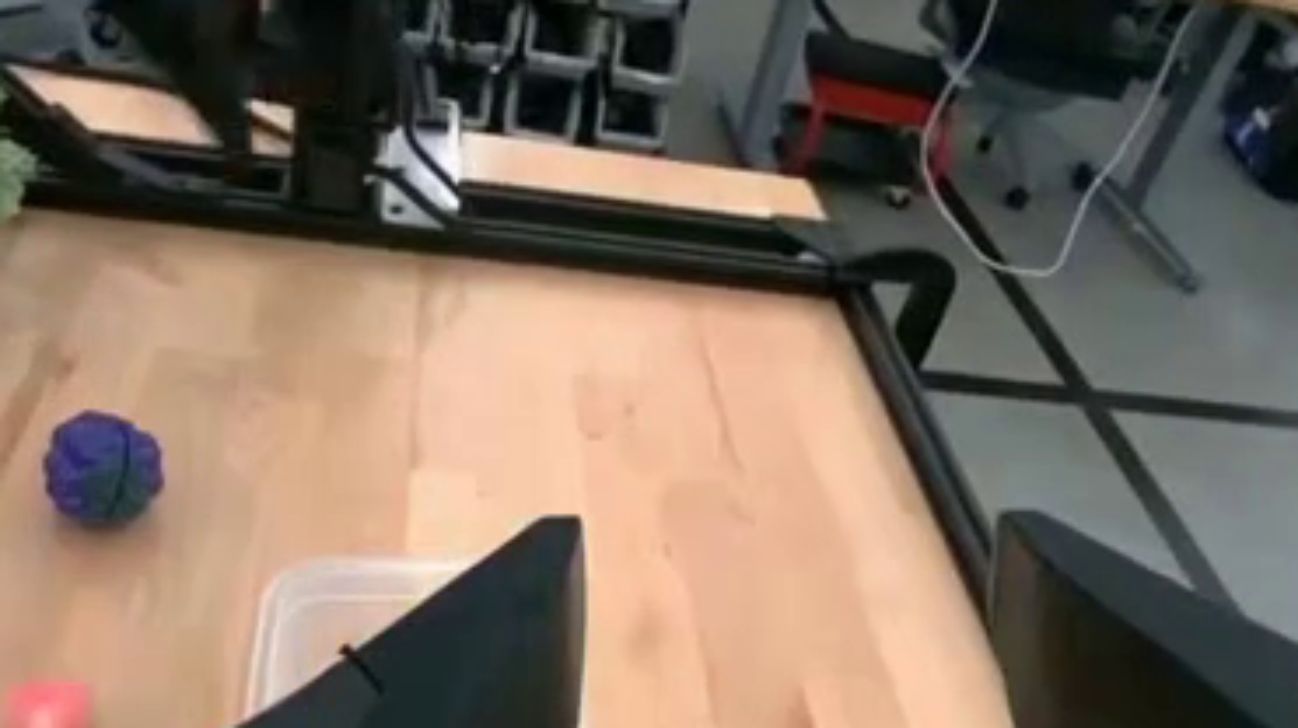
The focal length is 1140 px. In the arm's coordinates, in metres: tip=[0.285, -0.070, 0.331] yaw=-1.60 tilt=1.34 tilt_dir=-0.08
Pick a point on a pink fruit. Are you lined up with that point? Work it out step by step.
Pink fruit: pixel (47, 708)
Going straight down, the gripper lands: below the picture
Offset right in the picture ≈ -0.180 m
Offset up in the picture ≈ 0.194 m
Picture right, in the arm's axes = (cos(yaw), sin(yaw)) = (cos(-1.60), sin(-1.60)) = (-0.029, -1.000)
Picture up, in the arm's axes = (-sin(yaw), cos(yaw)) = (1.000, -0.029)
Move = offset right · picture right + offset up · picture up = -0.180 · (-0.029, -1.000) + 0.194 · (1.000, -0.029) = (0.199, 0.174) m
New position = tip + move = (0.285, -0.070) + (0.199, 0.174) = (0.484, 0.104) m
Distance to move = √(0.199² + 0.174²) = 0.264 m
Lined up (within 0.02 m)? 0.264 ≥ 0.02, so no
